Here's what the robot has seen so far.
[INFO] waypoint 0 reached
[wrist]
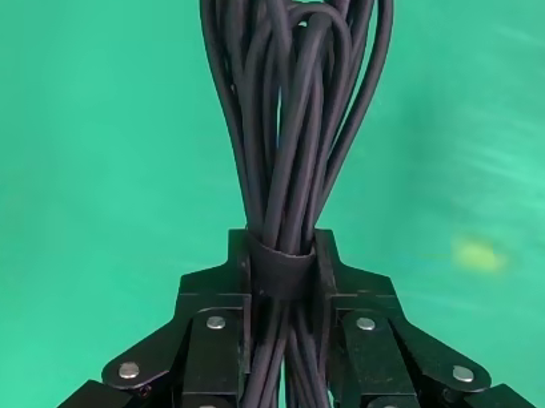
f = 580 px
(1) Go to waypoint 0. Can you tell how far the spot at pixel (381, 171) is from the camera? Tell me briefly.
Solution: Approximately 270 mm.
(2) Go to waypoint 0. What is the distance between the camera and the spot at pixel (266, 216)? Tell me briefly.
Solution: Looks like 146 mm.
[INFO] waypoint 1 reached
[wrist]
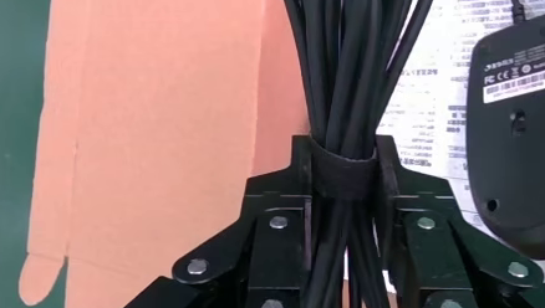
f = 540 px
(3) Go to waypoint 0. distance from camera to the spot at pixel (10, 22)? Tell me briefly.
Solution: Roughly 308 mm.
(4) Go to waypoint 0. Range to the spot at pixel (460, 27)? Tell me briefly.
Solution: 253 mm or so.
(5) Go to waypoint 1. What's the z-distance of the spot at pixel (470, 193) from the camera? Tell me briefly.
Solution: 256 mm.
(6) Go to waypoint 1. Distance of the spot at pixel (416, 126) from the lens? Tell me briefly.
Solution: Roughly 274 mm from the viewpoint.
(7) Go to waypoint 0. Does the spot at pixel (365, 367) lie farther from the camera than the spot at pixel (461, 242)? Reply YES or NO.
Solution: NO
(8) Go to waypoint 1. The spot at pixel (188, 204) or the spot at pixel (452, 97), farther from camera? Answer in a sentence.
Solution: The spot at pixel (188, 204) is further.
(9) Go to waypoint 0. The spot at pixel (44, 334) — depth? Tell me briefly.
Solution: Close to 327 mm.
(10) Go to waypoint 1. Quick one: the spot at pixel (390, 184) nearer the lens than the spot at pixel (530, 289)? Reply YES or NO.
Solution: NO
